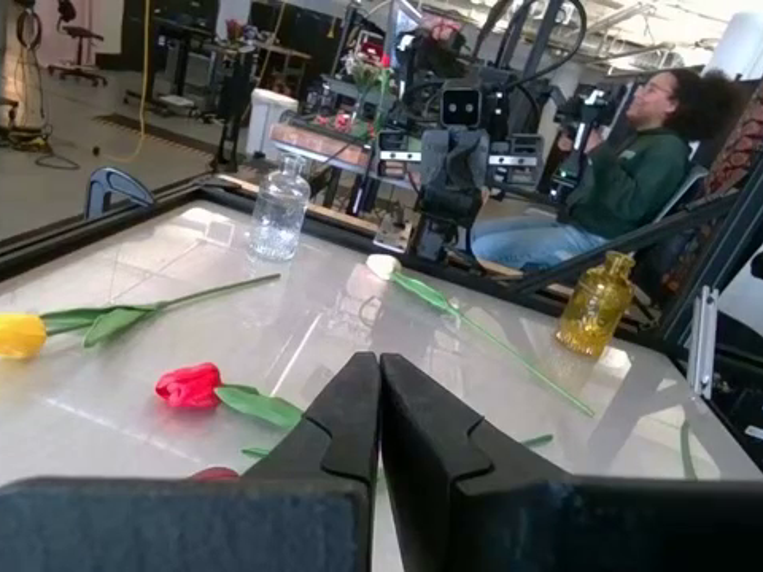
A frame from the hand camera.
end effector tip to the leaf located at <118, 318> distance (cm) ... 37.2
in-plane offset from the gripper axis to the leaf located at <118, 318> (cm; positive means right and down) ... (-19.2, 11.3)
